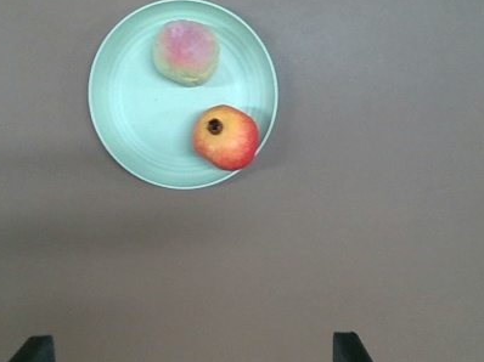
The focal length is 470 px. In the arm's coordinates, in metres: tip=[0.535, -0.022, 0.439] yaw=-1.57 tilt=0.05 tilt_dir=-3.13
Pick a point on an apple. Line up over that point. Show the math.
Apple: pixel (224, 133)
Where the gripper would land: (213, 162)
Error right in the image ~ 0.013 m
Error up in the image ~ 0.043 m
Image right, in the arm's axes = (cos(yaw), sin(yaw)) = (cos(-1.57), sin(-1.57)) = (0.001, -1.000)
Image up, in the arm's axes = (-sin(yaw), cos(yaw)) = (1.000, 0.001)
Move = error right * image right + error up * image up = 0.013 * (0.001, -1.000) + 0.043 * (1.000, 0.001) = (0.043, -0.013) m
Goal = tip + move = (0.535, -0.022) + (0.043, -0.013) = (0.578, -0.035) m
Distance to move = sqrt(0.043**2 + (-0.013)**2) = 0.045 m
Lined up already (within 0.02 m)? 0.045 >= 0.02, so no
